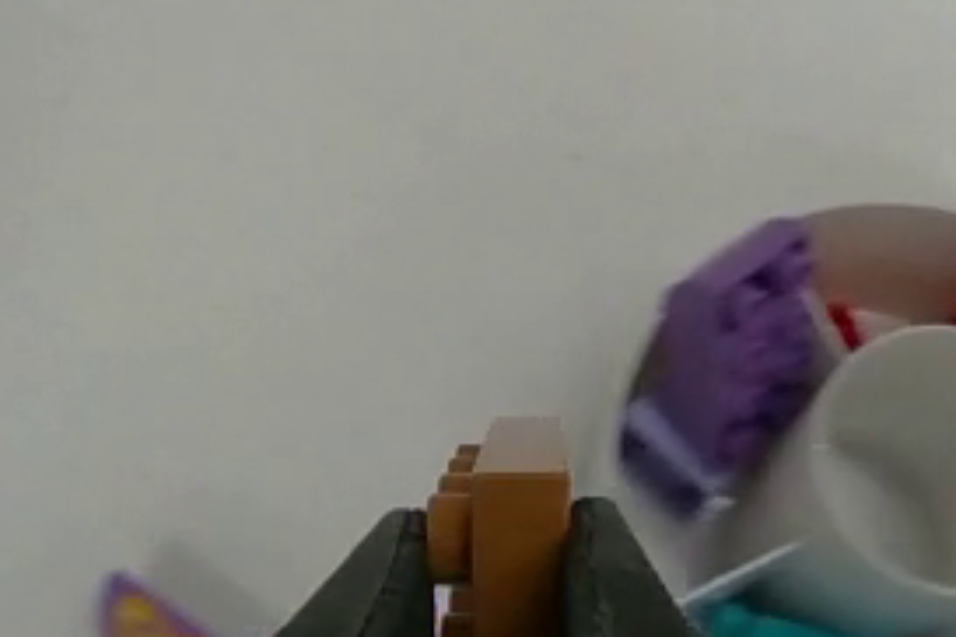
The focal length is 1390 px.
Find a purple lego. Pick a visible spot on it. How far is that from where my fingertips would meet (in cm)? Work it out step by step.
Where the fingertips would meet: at (505, 535), depth ≈ 14.9 cm
Purple lego: at (737, 337), depth ≈ 32.5 cm
Ahead = object depth − fingertip depth = 32.5 − 14.9 = 17.6 cm
Right of the fingertips ≈ 4.8 cm
Down from the fingertips ≈ -2.4 cm
Total distance = √(ahead² + right² + down²) = √(17.6² + 4.8² + (-2.4)²) = 18.4 cm
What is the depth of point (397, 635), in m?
0.107
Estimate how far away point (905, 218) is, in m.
0.352
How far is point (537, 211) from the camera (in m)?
0.447
